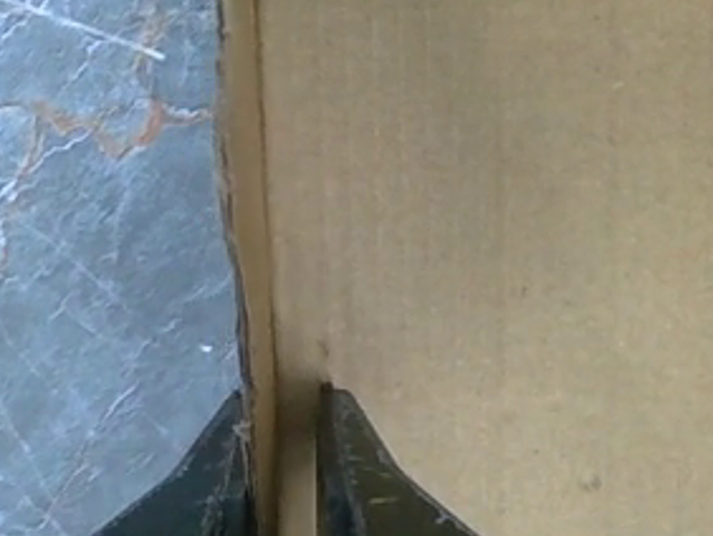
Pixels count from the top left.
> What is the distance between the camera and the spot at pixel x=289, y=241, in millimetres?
The spot at pixel x=289, y=241 sits about 153 millimetres away.
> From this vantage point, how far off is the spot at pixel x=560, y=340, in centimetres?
It's roughly 15.4 centimetres from the lens.
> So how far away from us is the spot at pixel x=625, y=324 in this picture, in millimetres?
Maybe 154 millimetres.
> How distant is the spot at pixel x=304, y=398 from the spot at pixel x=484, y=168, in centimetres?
About 4.5 centimetres, straight-line.
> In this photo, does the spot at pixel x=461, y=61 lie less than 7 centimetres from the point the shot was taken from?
No
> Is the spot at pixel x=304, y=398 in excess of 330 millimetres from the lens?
No
